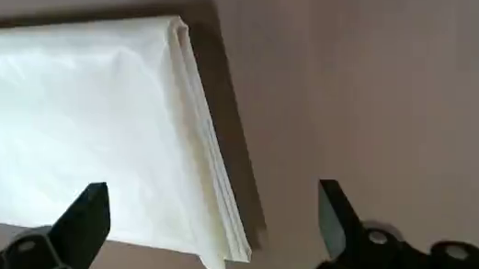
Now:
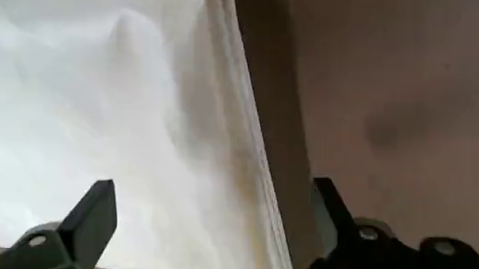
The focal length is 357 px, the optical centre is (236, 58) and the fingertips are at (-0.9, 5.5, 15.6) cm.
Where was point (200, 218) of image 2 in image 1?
[174, 187]
